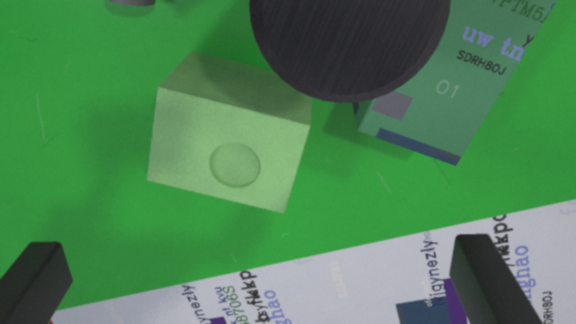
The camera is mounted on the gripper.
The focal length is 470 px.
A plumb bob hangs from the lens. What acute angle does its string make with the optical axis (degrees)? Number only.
28
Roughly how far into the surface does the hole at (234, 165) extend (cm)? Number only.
0.3
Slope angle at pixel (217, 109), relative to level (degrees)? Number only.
0
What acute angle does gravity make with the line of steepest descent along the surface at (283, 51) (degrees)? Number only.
90
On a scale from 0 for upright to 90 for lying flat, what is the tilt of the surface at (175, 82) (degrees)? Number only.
0
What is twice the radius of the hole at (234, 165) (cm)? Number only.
2.5
